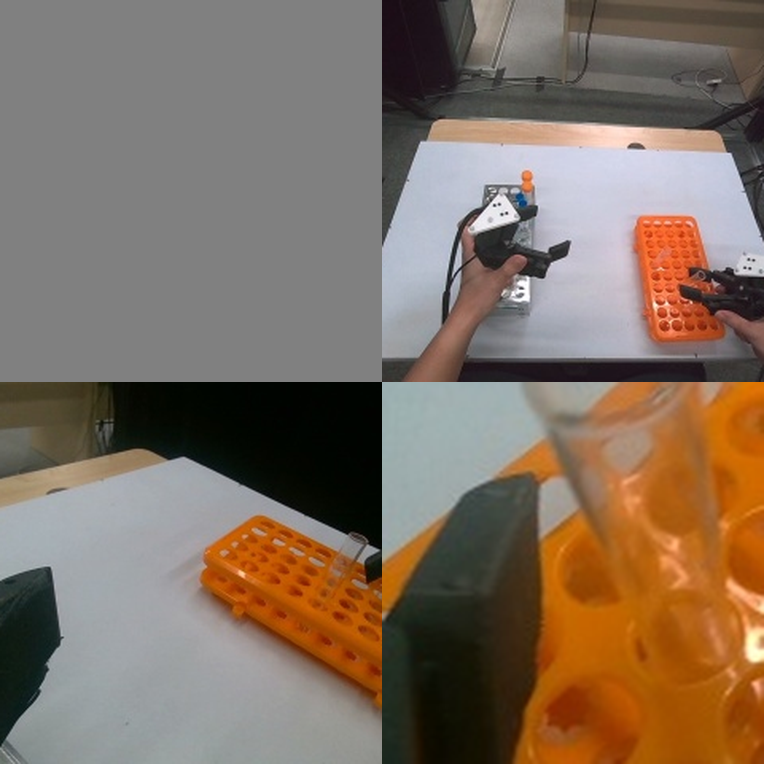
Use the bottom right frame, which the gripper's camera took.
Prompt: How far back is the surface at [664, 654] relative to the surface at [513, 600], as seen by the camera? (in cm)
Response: approx. 2.8 cm

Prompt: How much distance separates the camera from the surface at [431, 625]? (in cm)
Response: approx. 7.4 cm

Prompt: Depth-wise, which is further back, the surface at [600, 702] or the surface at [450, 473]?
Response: the surface at [450, 473]

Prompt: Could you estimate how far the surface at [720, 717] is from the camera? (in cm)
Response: approx. 10.9 cm

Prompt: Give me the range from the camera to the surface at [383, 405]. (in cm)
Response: approx. 26.9 cm

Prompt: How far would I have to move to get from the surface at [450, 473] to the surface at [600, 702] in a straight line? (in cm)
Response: approx. 13.5 cm

